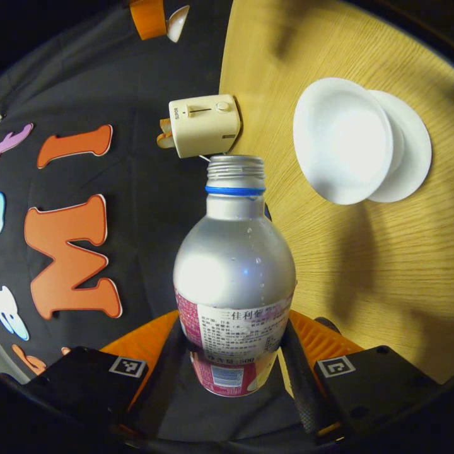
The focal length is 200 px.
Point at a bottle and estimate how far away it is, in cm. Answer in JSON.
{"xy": [234, 264], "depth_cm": 7.7}
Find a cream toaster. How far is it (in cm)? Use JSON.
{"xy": [204, 125], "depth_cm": 32.8}
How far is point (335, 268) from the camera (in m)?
0.18
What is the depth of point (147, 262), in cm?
55.1
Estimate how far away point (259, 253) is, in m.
0.08
